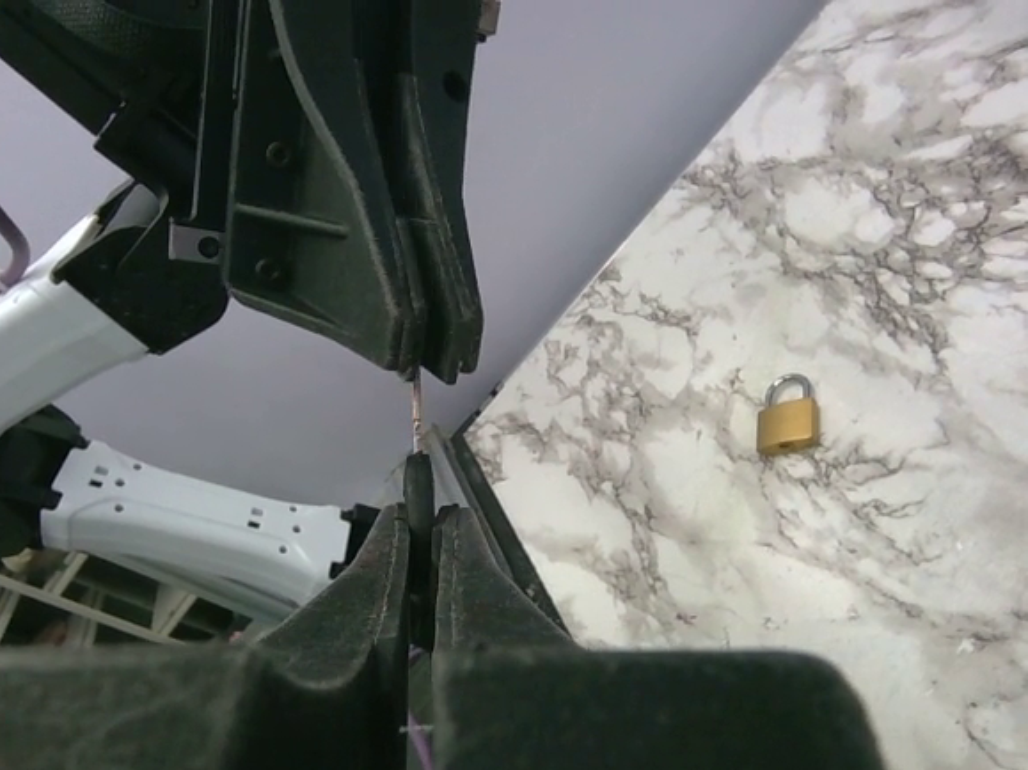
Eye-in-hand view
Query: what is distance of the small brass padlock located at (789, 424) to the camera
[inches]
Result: 17.1
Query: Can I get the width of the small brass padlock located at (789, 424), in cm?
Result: 3.6
